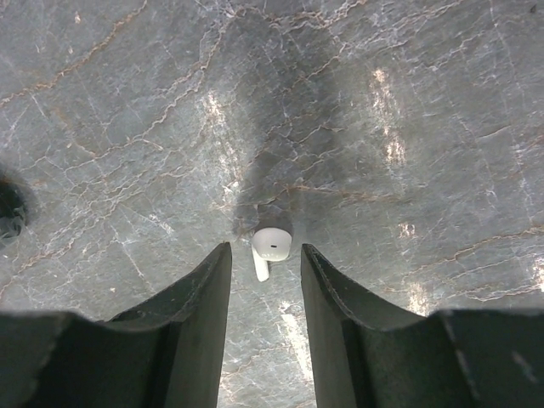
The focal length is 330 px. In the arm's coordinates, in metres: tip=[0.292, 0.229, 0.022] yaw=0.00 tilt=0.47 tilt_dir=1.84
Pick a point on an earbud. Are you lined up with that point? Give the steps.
Earbud: pixel (270, 242)
Spot straight below the gripper: (267, 245)
Offset right in the image: about 0.001 m
Offset up in the image: about 0.001 m
Image right, in the arm's axes = (cos(yaw), sin(yaw)) = (cos(0.00), sin(0.00)) = (1.000, 0.000)
Image up, in the arm's axes = (-sin(yaw), cos(yaw)) = (0.000, 1.000)
Move = offset right * image right + offset up * image up = 0.001 * (1.000, 0.000) + 0.001 * (0.000, 1.000) = (0.001, 0.001) m
Goal = tip + move = (0.292, 0.229) + (0.001, 0.001) = (0.293, 0.230) m
Distance to move = sqrt(0.001^2 + 0.001^2) = 0.001 m
Lined up (within 0.02 m)? 0.001 < 0.02, so yes
